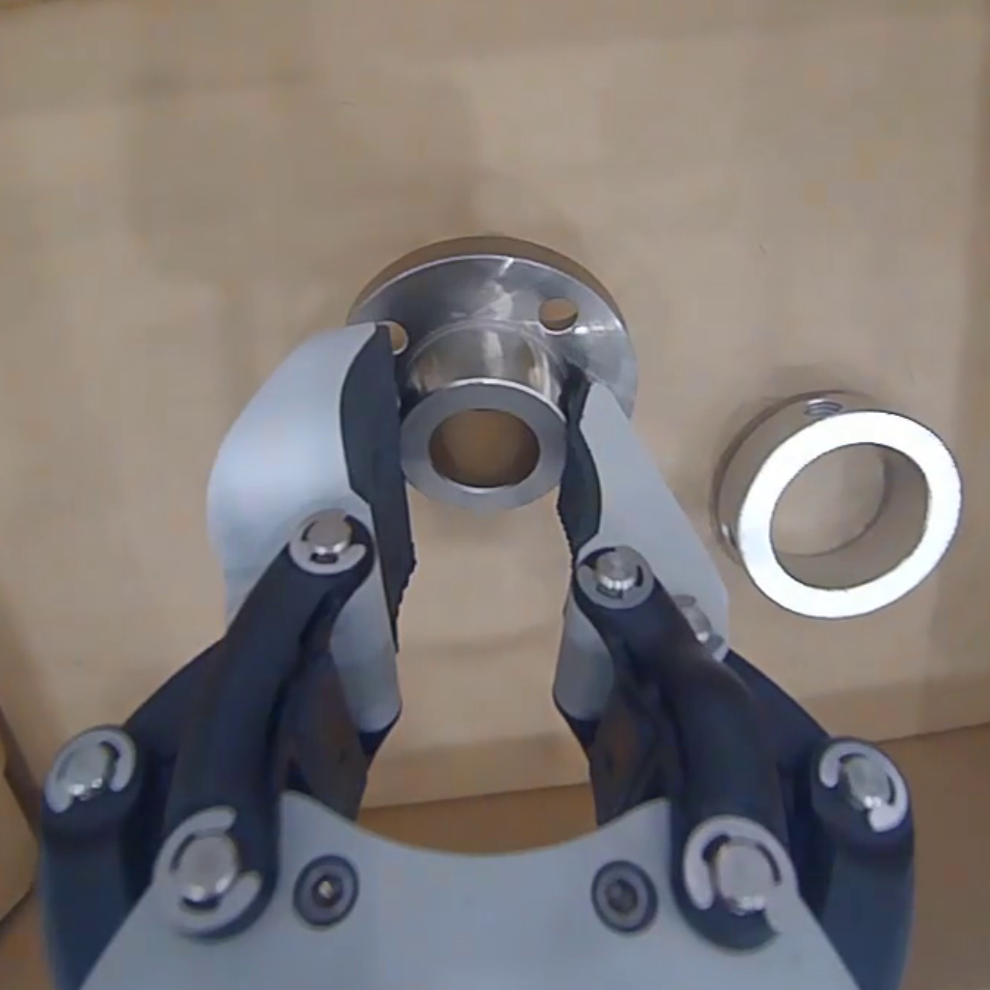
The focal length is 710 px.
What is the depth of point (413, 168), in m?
0.14
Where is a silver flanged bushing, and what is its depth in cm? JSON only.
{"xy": [494, 320], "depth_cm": 12.1}
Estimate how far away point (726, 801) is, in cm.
6.5
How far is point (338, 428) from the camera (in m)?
0.10
